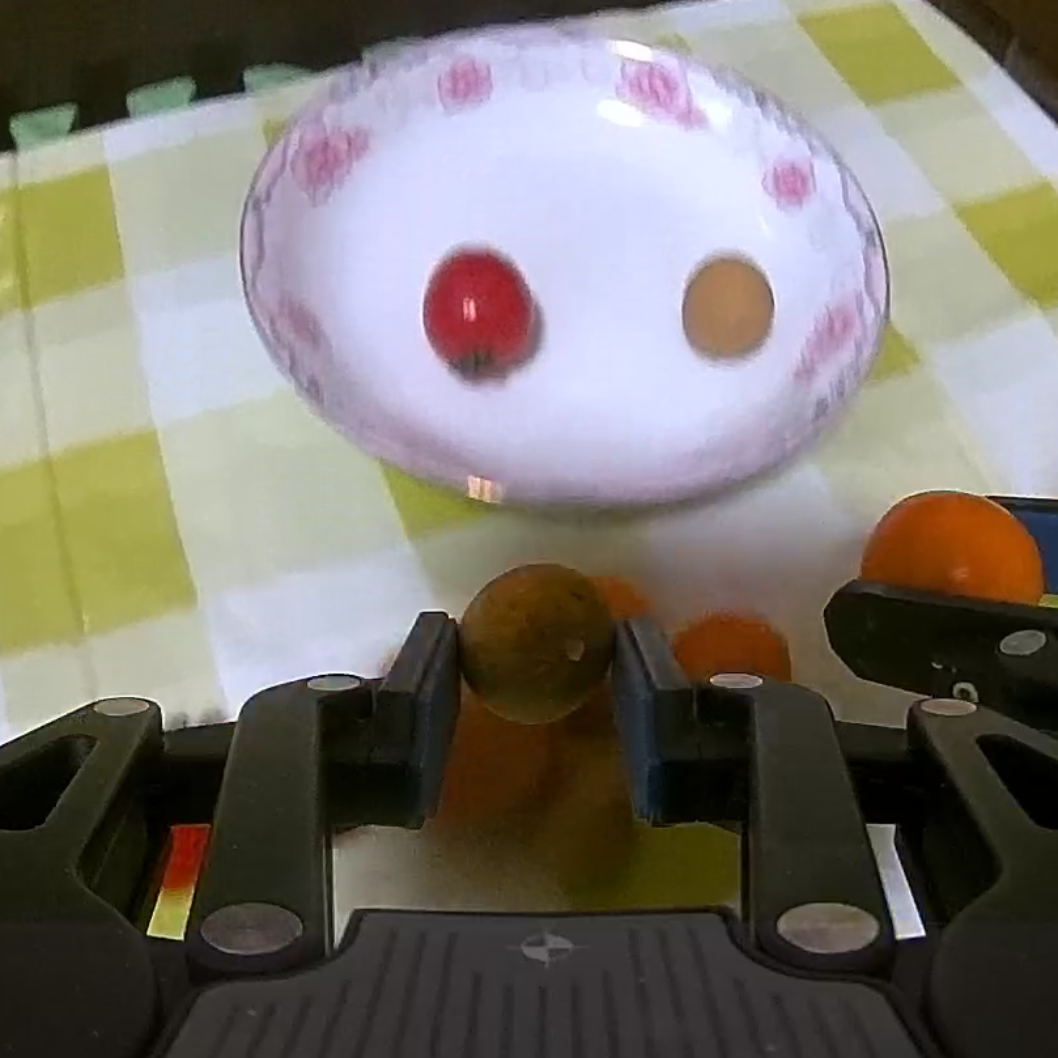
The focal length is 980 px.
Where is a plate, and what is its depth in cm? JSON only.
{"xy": [610, 165], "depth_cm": 31.9}
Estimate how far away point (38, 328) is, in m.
0.27
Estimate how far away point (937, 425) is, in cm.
28.1
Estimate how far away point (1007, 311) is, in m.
0.31
